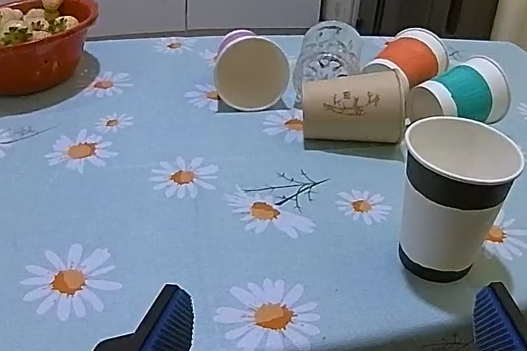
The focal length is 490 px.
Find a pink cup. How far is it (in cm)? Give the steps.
Position in the image: (251, 72)
Endpoints: (251, 31), (251, 111)
Apparent size = 111 - 31 = 80 px
Physical size ~ 8.0 cm
Depth = focal length * physical size / apparent size = 490 * 8.0 / 80 = 49.0 cm
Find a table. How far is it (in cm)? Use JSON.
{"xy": [143, 224], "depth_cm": 33.3}
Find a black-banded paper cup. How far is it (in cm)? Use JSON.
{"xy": [458, 198], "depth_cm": 27.4}
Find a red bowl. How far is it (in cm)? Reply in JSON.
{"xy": [29, 51], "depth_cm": 41.6}
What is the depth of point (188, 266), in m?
0.307
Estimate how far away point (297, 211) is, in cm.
36.7
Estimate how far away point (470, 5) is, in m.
1.420
